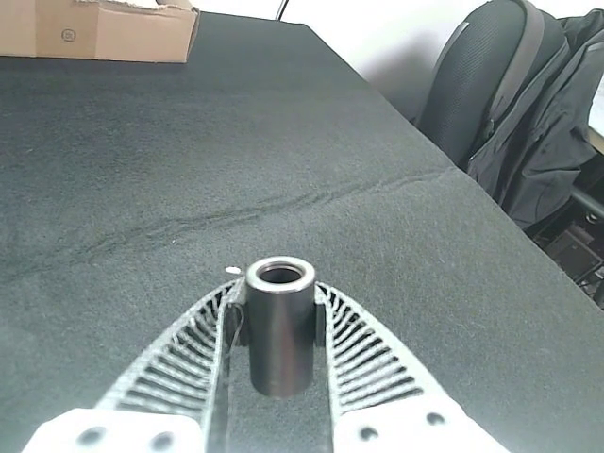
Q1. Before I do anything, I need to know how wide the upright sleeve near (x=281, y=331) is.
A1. 2.0 centimeters

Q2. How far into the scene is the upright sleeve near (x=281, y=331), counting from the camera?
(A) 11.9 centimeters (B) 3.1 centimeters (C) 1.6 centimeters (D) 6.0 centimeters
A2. (A) 11.9 centimeters

